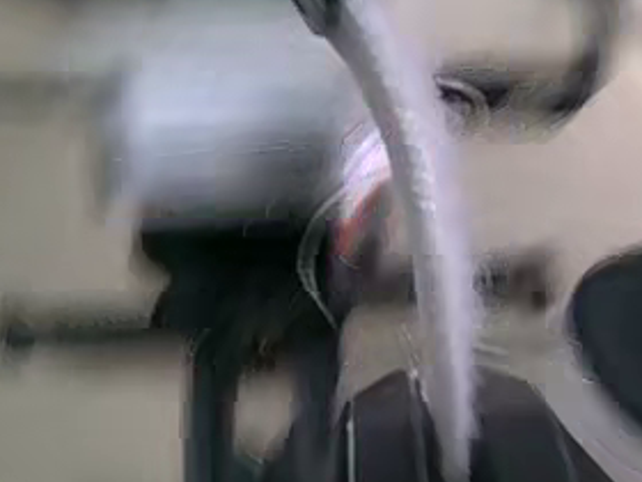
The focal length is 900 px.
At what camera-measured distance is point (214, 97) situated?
16.0cm

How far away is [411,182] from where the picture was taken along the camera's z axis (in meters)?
0.08

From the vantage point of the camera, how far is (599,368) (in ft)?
0.71

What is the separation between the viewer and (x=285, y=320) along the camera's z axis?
0.509 feet

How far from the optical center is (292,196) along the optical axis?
15.6 cm

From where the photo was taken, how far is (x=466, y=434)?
7.1cm

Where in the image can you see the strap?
(370, 37)

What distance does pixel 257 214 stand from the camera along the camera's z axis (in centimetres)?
15.6

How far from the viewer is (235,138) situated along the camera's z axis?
15.8 cm
